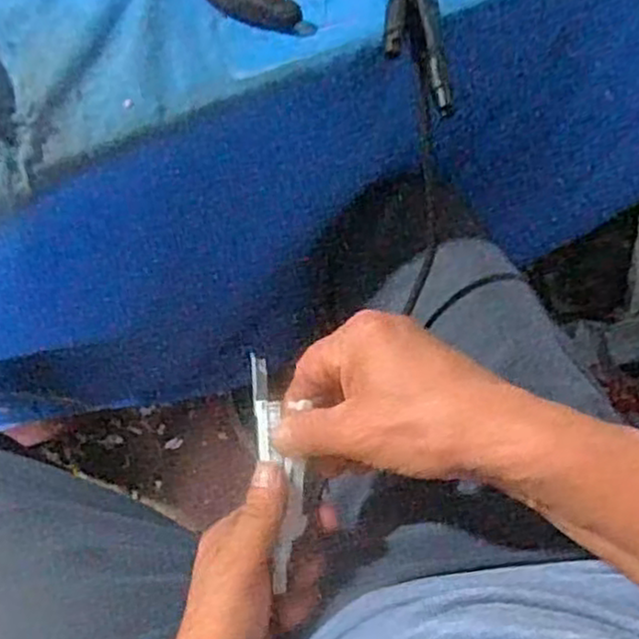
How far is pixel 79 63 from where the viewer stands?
1.395ft

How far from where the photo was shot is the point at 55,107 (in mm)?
414

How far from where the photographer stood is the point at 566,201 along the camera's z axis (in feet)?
2.95

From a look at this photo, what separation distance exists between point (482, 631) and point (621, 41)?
2.294 ft

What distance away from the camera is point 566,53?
0.82 meters

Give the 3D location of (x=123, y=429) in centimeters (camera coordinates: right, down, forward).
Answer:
(-27.3, 15.7, 97.2)

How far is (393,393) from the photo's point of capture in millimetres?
325

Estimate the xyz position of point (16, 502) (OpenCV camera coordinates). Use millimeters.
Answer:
(-198, 120, 442)

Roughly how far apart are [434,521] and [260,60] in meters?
0.28

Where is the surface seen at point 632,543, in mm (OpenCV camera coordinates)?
(133, 99, 311)

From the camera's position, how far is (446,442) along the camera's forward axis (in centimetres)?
31.6

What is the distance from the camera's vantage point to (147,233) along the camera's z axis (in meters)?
0.61

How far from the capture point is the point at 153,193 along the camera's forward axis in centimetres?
58.9

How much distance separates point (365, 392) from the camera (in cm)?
33.7
